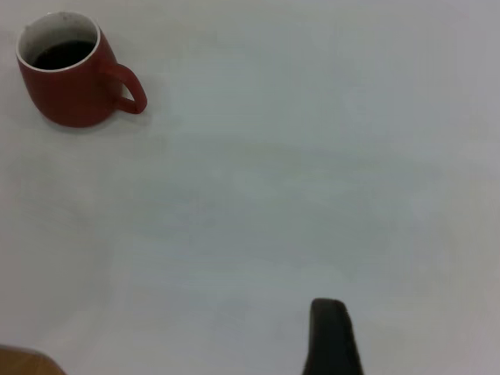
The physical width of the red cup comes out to 3.6 in.
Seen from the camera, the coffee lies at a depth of 21.7 in.
